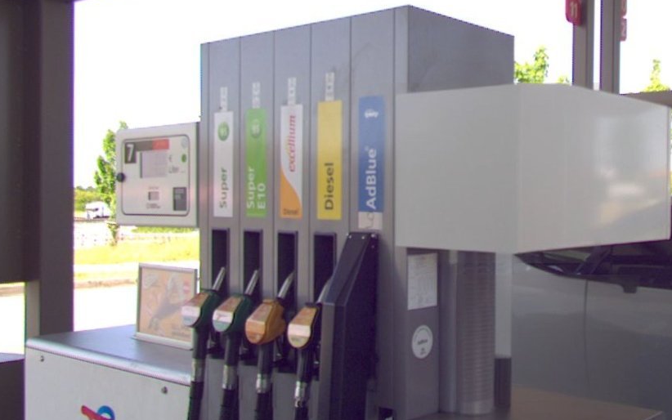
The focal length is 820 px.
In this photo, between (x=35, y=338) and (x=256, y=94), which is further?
(x=35, y=338)

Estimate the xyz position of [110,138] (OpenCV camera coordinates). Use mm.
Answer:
(-789, -249, 3031)

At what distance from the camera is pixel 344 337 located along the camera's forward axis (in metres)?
9.61

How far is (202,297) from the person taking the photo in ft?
45.1

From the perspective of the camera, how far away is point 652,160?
1.61m

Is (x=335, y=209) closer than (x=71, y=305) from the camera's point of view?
Yes

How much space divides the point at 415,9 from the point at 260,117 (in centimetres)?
68

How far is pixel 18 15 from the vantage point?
4.73 meters

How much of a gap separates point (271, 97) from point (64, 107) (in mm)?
2532

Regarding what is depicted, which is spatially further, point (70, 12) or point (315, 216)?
point (70, 12)

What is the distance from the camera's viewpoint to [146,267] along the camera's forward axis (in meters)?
3.51

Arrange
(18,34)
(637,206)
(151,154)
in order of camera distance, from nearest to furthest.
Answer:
1. (637,206)
2. (151,154)
3. (18,34)

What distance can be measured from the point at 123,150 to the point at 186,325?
8.04 metres

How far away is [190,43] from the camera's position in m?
2.66

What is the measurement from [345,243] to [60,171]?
2.86 metres

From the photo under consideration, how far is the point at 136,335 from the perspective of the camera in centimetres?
1001

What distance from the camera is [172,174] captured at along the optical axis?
2912 millimetres

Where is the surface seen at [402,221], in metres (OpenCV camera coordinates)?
(0.18, 0.03, 2.17)

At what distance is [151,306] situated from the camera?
508 inches

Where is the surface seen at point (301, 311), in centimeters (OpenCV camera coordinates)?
(-46, 141, 1174)

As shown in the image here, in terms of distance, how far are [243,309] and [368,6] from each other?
10463 millimetres

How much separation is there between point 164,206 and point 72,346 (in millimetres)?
6962

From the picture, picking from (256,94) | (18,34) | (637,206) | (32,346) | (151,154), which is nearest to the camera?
(637,206)
